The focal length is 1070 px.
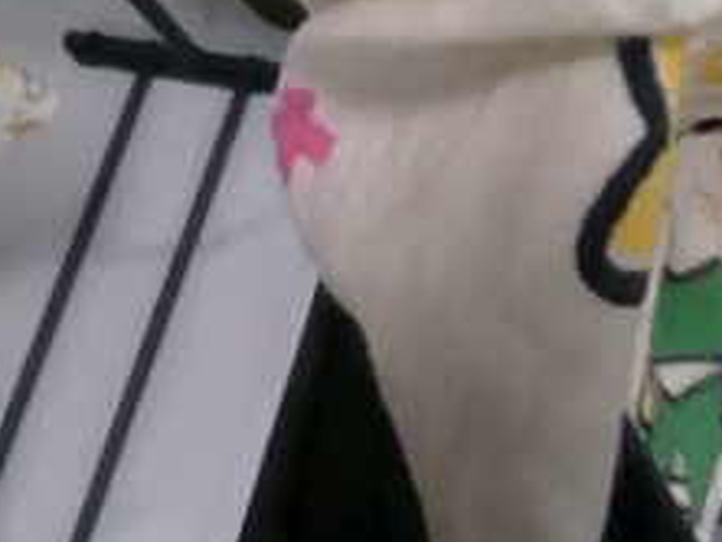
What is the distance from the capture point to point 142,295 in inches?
48.39

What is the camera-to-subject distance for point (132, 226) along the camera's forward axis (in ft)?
4.134

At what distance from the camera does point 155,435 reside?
1.171 meters

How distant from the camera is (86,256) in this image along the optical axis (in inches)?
49.72

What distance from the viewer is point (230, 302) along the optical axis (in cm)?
119.9

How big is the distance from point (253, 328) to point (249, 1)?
1.272 ft

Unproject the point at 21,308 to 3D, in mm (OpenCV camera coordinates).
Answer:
(-412, 46, 1271)

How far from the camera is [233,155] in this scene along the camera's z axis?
1251mm

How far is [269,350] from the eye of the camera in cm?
116.8

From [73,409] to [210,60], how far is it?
445 millimetres

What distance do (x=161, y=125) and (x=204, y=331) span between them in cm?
27.3

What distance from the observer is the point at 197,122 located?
50.33 inches

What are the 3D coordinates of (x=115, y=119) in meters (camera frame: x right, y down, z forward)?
(-0.305, -0.190, 1.310)

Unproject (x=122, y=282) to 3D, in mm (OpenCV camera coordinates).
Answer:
(-281, 14, 1242)

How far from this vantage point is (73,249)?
4.159 feet
